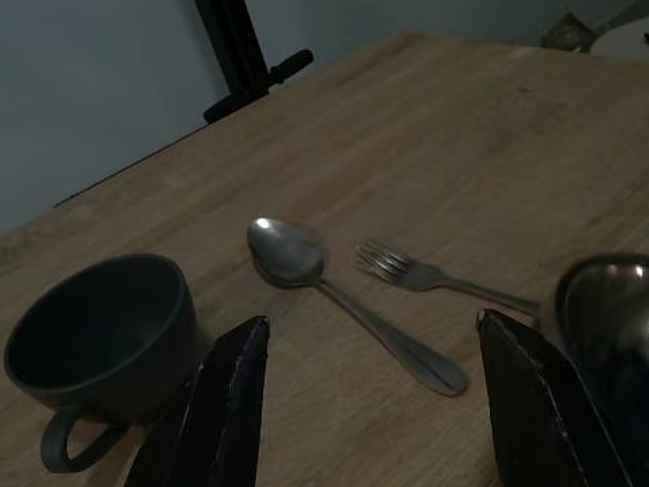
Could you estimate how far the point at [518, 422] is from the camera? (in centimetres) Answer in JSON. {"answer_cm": 8.4}
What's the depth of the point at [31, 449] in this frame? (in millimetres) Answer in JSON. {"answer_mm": 291}
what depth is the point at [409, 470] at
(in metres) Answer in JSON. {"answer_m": 0.231}
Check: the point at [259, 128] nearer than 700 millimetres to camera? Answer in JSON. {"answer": true}
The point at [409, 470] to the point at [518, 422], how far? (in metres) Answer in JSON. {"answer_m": 0.163}
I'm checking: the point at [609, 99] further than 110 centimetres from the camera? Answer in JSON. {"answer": false}
